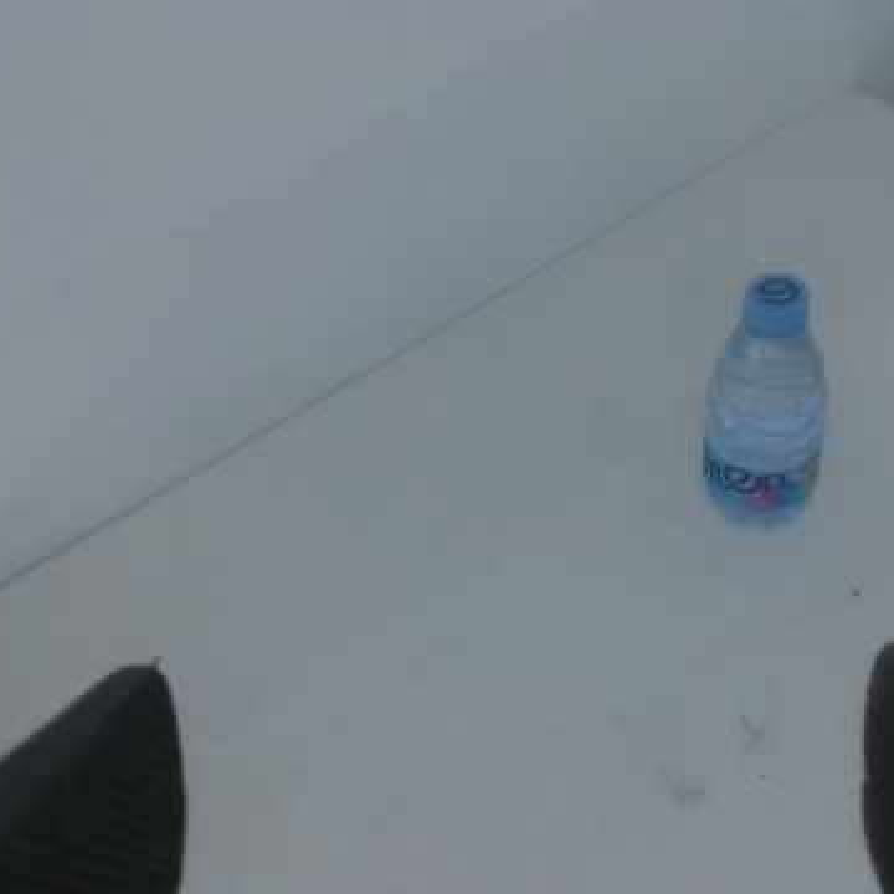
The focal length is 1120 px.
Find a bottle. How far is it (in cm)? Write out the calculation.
Location: (766, 388)
Opposite edges: (708, 393), (824, 403)
Span in pixels = sqrt((824 - 708)^2 + (403 - 393)^2) = 116 px
Physical span ≈ 5.9 cm
Depth = focal length * physical span / span in pixels = 1120 * 5.9 / 116 = 57.0 cm
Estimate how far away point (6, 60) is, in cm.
51.8
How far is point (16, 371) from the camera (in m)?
0.62
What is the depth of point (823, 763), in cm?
56.4
